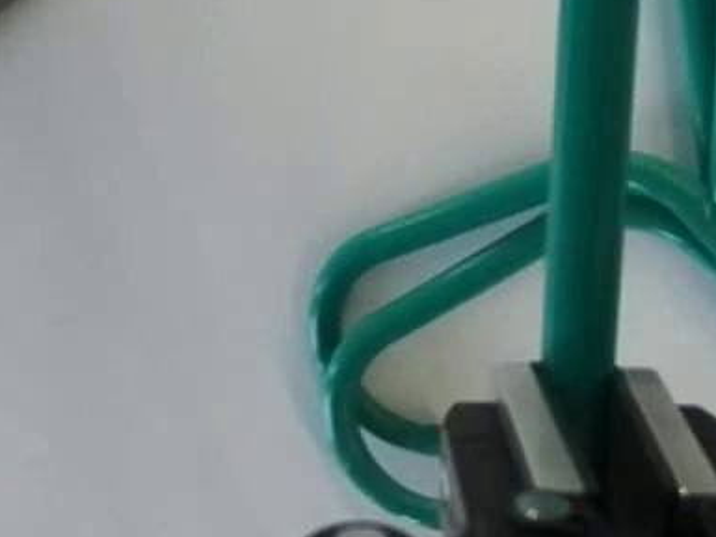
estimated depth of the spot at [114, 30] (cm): 32.8
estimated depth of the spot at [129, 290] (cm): 35.0
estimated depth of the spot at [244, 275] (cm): 33.7
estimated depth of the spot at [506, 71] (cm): 29.7
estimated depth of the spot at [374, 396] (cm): 33.3
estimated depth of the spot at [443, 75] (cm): 30.2
